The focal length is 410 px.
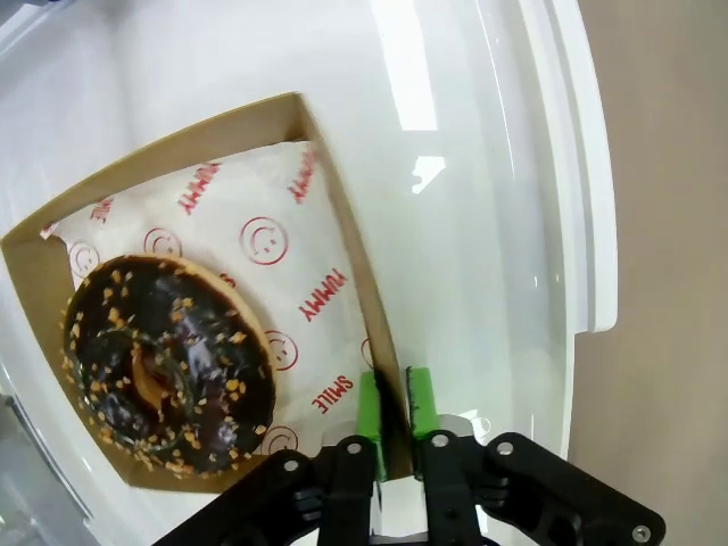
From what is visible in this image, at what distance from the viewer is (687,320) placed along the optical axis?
148 mm

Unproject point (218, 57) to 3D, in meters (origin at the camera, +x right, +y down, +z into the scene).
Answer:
(-0.050, -0.077, 0.123)

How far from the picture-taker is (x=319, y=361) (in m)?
0.157

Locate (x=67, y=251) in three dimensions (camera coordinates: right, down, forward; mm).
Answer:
(-134, -12, 155)

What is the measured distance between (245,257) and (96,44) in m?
0.108

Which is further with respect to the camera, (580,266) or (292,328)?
(292,328)

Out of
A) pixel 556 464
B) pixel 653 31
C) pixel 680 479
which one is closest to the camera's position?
pixel 556 464

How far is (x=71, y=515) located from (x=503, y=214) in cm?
30.5

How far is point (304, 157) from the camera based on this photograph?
13.4 centimetres

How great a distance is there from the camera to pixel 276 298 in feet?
0.492

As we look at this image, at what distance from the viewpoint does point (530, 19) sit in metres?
0.105

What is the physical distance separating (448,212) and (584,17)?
94 millimetres

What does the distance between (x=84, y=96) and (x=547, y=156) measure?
0.581ft

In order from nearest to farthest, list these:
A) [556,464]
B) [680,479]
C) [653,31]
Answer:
[556,464]
[653,31]
[680,479]

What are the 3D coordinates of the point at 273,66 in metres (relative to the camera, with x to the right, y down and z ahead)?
(-0.030, -0.071, 0.124)

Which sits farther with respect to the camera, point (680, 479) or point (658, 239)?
point (680, 479)

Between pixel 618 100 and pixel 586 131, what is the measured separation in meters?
0.038

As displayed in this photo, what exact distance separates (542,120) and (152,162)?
133 mm

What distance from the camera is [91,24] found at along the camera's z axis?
0.114 metres

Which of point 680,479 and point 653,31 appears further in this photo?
point 680,479

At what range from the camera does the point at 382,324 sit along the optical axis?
0.139 metres

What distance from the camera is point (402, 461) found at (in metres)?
0.133

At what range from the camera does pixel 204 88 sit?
127 mm
